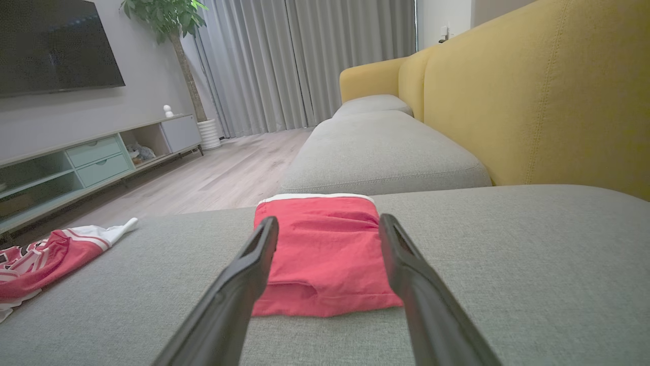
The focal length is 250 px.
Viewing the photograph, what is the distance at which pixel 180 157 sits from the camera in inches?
121.64

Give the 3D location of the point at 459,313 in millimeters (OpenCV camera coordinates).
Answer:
(35, 29, 64)

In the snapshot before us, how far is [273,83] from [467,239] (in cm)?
377.9

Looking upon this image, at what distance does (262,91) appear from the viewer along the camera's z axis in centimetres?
358.5

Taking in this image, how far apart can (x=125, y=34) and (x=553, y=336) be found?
3620 mm

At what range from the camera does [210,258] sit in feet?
1.077

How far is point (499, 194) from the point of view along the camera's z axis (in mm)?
387

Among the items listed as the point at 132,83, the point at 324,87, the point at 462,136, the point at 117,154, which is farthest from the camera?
the point at 324,87

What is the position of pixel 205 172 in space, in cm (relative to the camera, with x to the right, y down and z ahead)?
(-109.3, -28.7, 228.7)

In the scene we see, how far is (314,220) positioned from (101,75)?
2899 millimetres

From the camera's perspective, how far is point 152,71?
2.741 m

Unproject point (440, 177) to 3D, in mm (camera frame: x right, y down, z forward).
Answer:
(278, -62, 603)

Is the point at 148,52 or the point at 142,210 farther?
the point at 148,52

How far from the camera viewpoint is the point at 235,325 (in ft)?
0.218

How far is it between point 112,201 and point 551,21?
8.590ft

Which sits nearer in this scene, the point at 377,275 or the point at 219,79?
the point at 377,275

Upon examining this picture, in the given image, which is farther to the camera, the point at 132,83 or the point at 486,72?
the point at 132,83

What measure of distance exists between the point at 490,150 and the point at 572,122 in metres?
0.193

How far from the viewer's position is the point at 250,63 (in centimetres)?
345.8

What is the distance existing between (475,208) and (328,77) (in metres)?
3.506

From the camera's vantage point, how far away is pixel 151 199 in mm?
1829

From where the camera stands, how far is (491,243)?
0.273 metres

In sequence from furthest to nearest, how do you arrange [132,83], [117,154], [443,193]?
[132,83]
[117,154]
[443,193]
